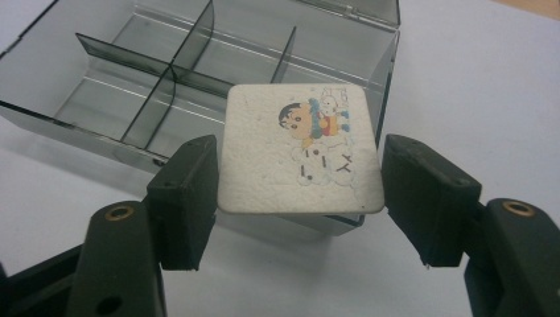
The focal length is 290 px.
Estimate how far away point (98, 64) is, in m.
0.183
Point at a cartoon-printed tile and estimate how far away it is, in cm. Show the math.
Location: (300, 168)
Edge pixels: (222, 149), (375, 149)
Size in the image = 375 - 222 = 153 px
Real size ≈ 5.1 cm
Distance = focal length × real size / size in the image = 290 × 5.1 / 153 = 9.7 cm
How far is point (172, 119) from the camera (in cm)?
17.6
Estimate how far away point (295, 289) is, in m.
0.148
